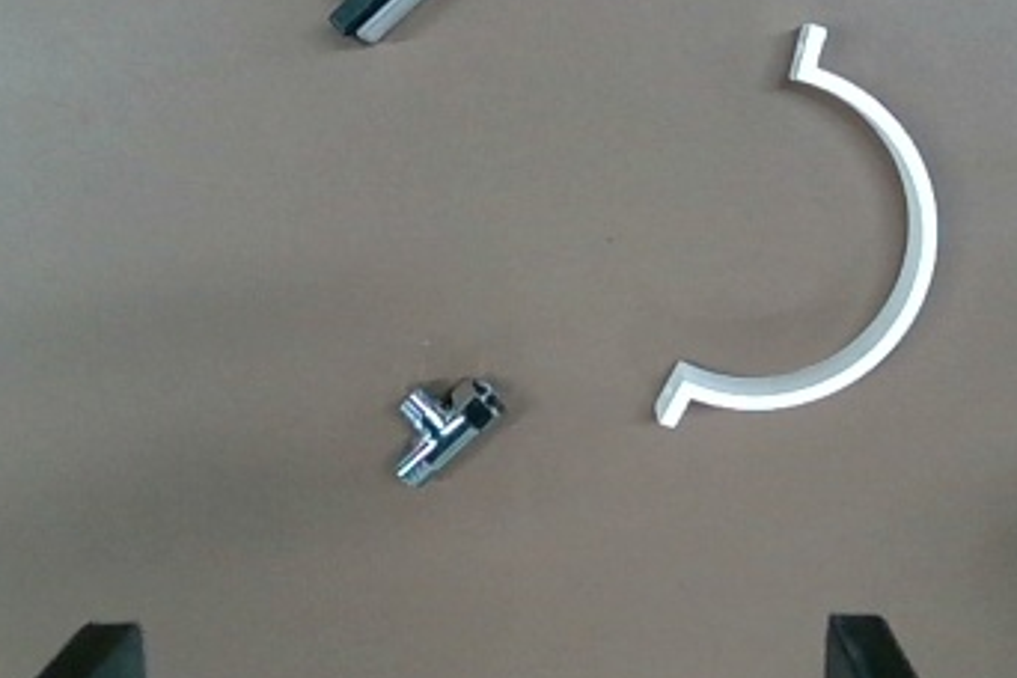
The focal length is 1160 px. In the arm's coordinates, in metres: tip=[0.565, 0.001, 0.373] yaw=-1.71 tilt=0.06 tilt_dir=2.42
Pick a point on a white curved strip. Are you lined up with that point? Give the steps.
White curved strip: at (920, 242)
Where the gripper would land: (573, 226)
Gap right in the picture ≈ 0.159 m
Gap up in the picture ≈ -0.007 m
Picture right, in the arm's axes = (cos(yaw), sin(yaw)) = (cos(-1.71), sin(-1.71)) = (-0.139, -0.990)
Picture up, in the arm's axes = (-sin(yaw), cos(yaw)) = (0.990, -0.139)
Move = gap right × picture right + gap up × picture up = 0.159 × (-0.139, -0.990) + (-0.007) × (0.990, -0.139) = (-0.029, -0.156) m
Goal = tip + move = (0.565, 0.001) + (-0.029, -0.156) = (0.536, -0.155) m
Length of the move = √((-0.029)² + (-0.156)²) = 0.159 m
Lined up (within 0.02 m)? 0.159 ≥ 0.02, so no
